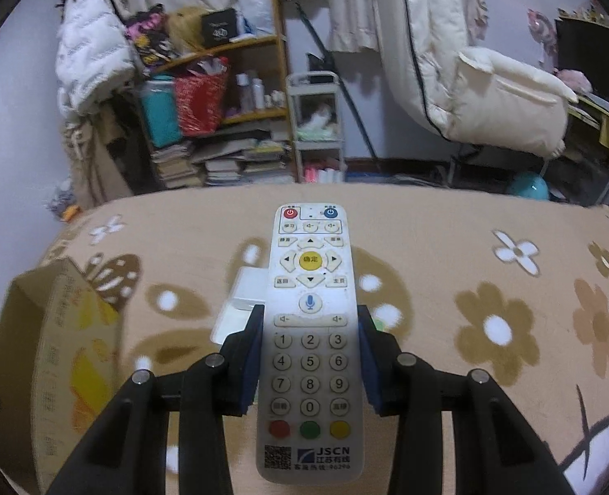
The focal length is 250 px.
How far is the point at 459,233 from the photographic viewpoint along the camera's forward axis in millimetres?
308

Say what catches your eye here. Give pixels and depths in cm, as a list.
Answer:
- white cart (317, 130): 95.0 cm
- white remote control (309, 303): 11.1 cm

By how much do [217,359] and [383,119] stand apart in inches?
52.61

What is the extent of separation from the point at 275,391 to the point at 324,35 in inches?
50.61

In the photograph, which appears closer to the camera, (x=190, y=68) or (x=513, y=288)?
(x=513, y=288)

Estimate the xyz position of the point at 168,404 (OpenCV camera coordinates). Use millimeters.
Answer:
(-45, 51, 62)

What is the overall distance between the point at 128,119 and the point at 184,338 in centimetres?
128.1

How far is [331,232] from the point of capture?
0.432 feet

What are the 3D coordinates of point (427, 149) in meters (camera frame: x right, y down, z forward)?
(0.676, -0.539, 1.206)

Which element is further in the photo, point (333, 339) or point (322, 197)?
point (322, 197)

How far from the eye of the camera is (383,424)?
6.13 inches

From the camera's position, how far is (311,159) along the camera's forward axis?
113.5cm

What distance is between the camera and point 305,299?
0.367ft

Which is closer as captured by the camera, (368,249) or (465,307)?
(465,307)

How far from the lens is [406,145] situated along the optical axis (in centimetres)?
121.3

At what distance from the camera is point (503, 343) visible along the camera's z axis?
0.180 metres

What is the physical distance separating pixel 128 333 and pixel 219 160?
0.985 meters

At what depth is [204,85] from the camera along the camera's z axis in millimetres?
746
